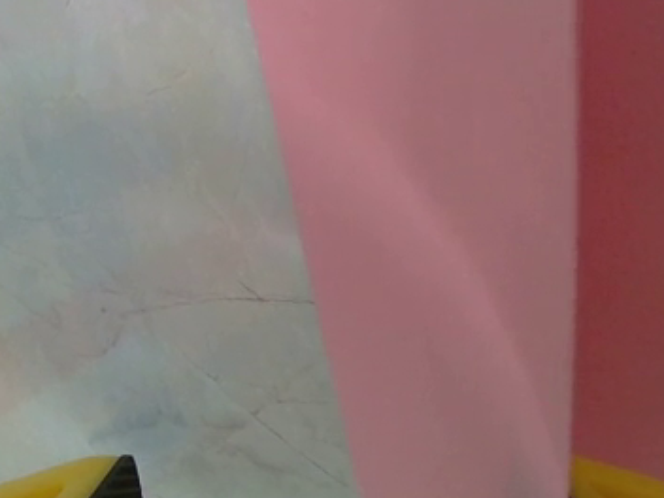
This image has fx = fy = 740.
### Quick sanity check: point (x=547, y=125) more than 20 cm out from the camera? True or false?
False.

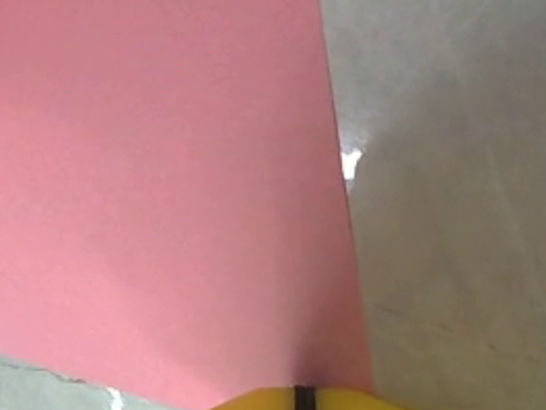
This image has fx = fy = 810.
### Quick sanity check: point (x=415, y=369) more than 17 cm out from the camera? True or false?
False.

